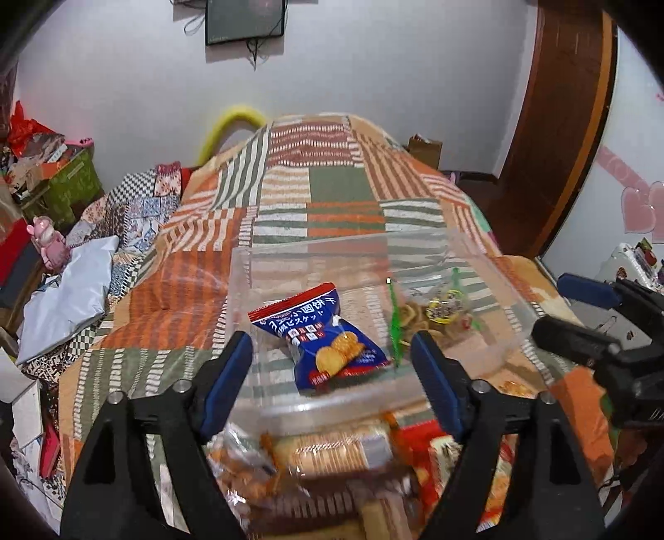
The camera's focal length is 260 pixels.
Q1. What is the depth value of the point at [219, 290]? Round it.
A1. Roughly 12 in from the viewpoint.

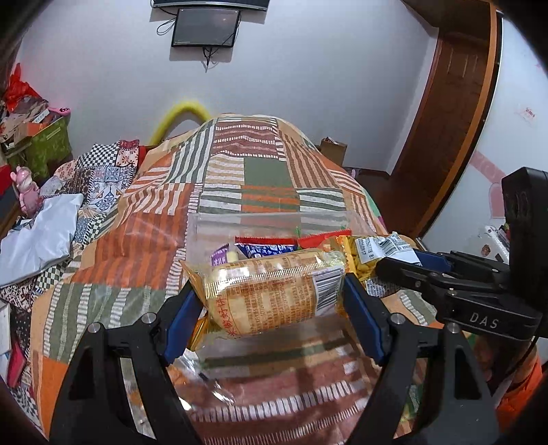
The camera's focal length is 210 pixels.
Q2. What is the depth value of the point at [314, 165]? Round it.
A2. Roughly 22 in from the viewpoint.

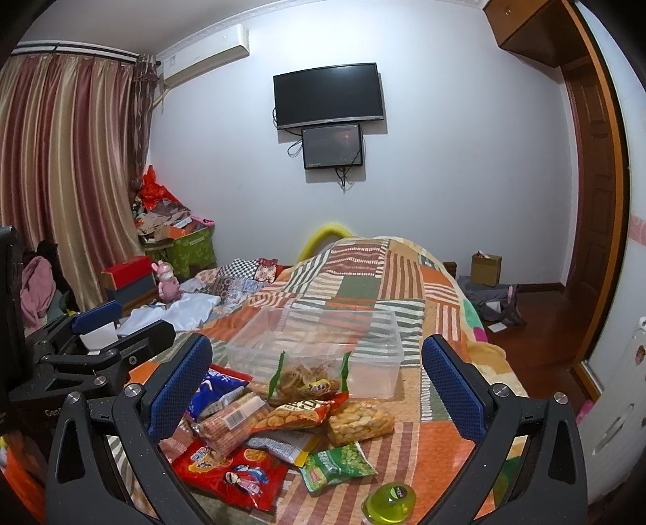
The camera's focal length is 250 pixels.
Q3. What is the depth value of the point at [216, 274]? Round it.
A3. Roughly 51 in from the viewpoint.

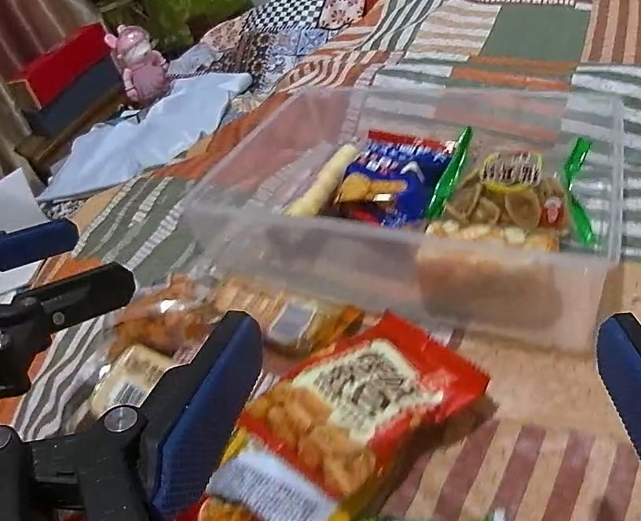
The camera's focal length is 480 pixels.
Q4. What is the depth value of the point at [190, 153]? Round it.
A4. Roughly 23 in from the viewpoint.

